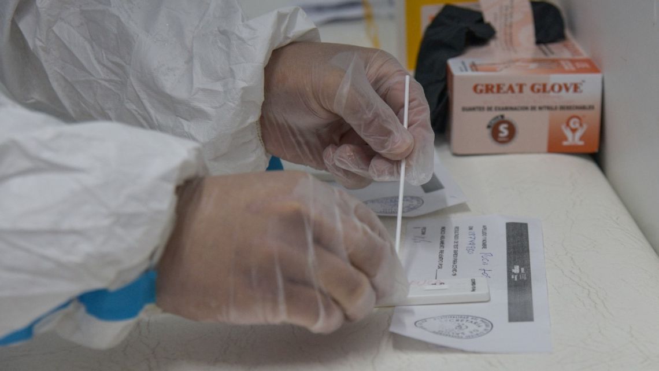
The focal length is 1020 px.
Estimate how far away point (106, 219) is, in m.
0.482
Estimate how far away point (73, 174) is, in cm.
48.5
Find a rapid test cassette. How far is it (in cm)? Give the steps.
Location: (445, 291)
Edges: (380, 305), (489, 287)
Apparent size = sqrt((489 - 380)**2 + (305 - 287)**2) = 110 px
True size ~ 6.4 cm
Depth = focal length * true size / apparent size = 1020 * 6.4 / 110 = 59.3 cm
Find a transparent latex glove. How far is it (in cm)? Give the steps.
Location: (276, 253)
Edges: (166, 247), (398, 261)
Apparent size = sqrt((398 - 166)**2 + (261 - 247)**2) = 232 px
True size ~ 11.9 cm
Depth = focal length * true size / apparent size = 1020 * 11.9 / 232 = 52.3 cm
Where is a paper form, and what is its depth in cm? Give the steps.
Location: (487, 261)
Edges: (405, 237), (549, 328)
Apparent size = sqrt((549 - 405)**2 + (328 - 237)**2) = 170 px
True size ~ 10.2 cm
Depth = focal length * true size / apparent size = 1020 * 10.2 / 170 = 61.2 cm
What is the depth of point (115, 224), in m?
0.483
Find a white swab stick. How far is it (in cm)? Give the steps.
Location: (402, 172)
Edges: (396, 253), (408, 76)
Apparent size = sqrt((408 - 396)**2 + (253 - 76)**2) = 177 px
True size ~ 11.3 cm
Depth = focal length * true size / apparent size = 1020 * 11.3 / 177 = 65.1 cm
